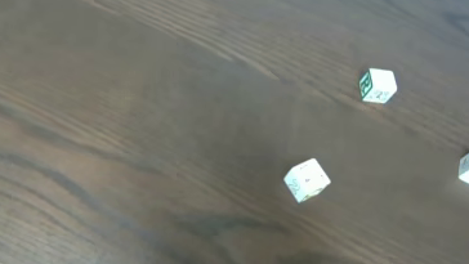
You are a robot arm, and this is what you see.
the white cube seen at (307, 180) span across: 4 cm
